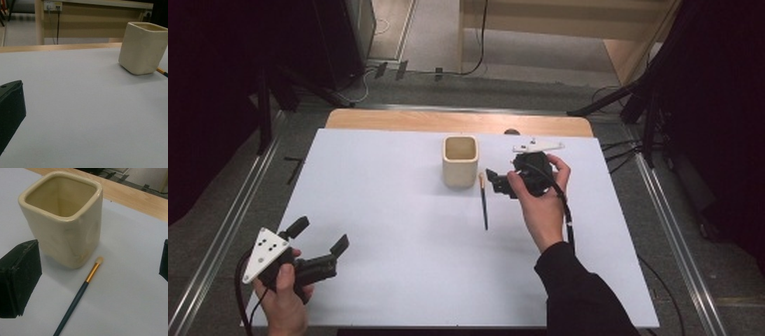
Tell me how far into the scene the wooden strip at column 166, row 206 sits, measured from the camera. Roughly is fine. Use a full sentence.
Answer:
The wooden strip at column 166, row 206 appears at a camera distance of 0.35 meters.
At what distance from the camera does the thin dark brush at column 79, row 296 appear? Roughly is fine. Use a full sentence.
Answer:
The estimated depth of the thin dark brush at column 79, row 296 from the camera is 0.22 meters.
Estimate depth: the spot at column 61, row 248. Roughly is fine. Use a full sentence.
Answer:
The depth at the spot at column 61, row 248 is 0.20 meters.
How far into the scene is the spot at column 76, row 194, counting from the camera? Roughly is fine. Use a full sentence.
Answer:
The spot at column 76, row 194 sits 0.22 meters from the camera.
nearer the camera? the spot at column 31, row 216 or the spot at column 108, row 224
Use a full sentence.
Answer:
For the spot at column 31, row 216 versus the spot at column 108, row 224, closer to the camera is the spot at column 31, row 216.
depth from camera for the spot at column 113, row 285
Roughly is fine. Use a full sentence.
Answer:
From the look of it, the spot at column 113, row 285 is 0.23 meters from the camera.
